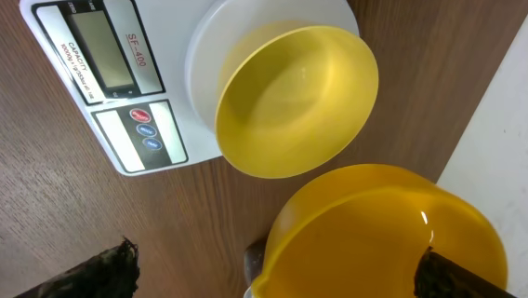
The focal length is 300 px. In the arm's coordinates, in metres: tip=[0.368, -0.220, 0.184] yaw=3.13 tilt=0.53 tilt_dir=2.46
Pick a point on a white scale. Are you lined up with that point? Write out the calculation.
White scale: pixel (137, 46)
Spot straight below the gripper: (177, 48)
Offset right in the image ≈ -0.025 m
Offset up in the image ≈ 0.005 m
Image right, in the arm's axes = (cos(yaw), sin(yaw)) = (cos(3.13), sin(3.13)) = (-1.000, 0.012)
Image up, in the arm's axes = (-sin(yaw), cos(yaw)) = (-0.012, -1.000)
Move = offset right × image right + offset up × image up = -0.025 × (-1.000, 0.012) + 0.005 × (-0.012, -1.000) = (0.025, -0.005) m
Target = tip + move = (0.368, -0.220) + (0.025, -0.005) = (0.393, -0.225) m
Length of the move = √(0.025² + (-0.005)²) = 0.025 m
Lined up (within 0.02 m)? 0.025 ≥ 0.02, so no
